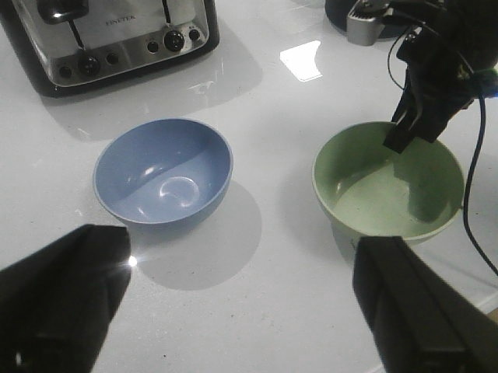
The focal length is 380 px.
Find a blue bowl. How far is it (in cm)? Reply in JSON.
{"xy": [163, 172], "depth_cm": 42.9}
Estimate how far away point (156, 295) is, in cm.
34.9
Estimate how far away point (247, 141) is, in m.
0.468
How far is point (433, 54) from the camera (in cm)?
30.7
